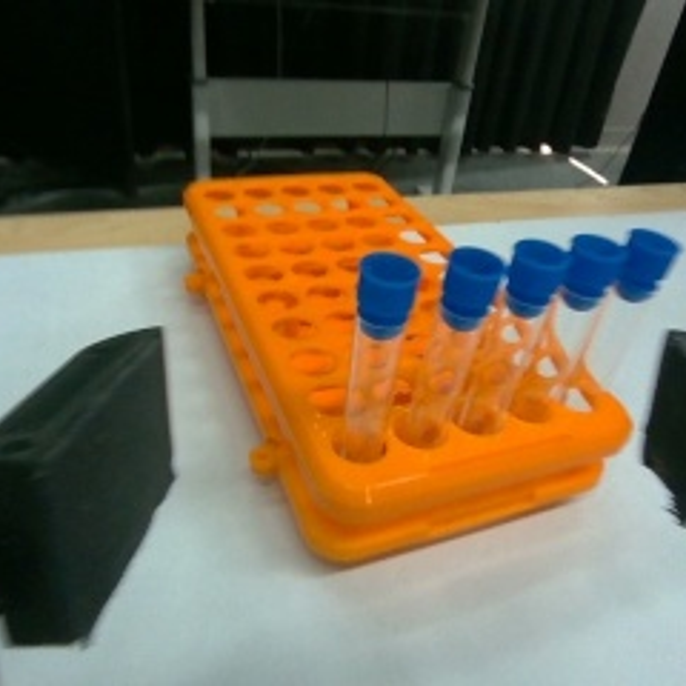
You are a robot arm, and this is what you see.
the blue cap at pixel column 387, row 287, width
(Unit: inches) approx. 0.6 inches
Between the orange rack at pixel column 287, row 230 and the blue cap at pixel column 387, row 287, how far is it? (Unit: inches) approx. 7.0 inches
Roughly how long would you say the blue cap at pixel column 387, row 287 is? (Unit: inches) approx. 0.9 inches
